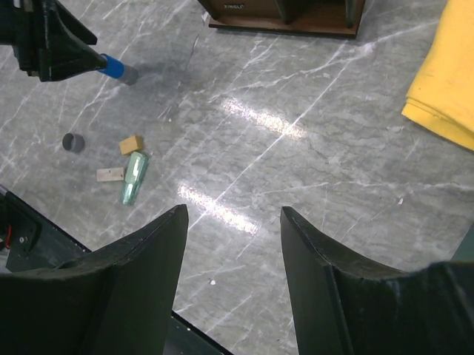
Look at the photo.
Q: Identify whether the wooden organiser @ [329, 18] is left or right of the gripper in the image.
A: right
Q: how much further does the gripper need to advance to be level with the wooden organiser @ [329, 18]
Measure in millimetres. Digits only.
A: 286
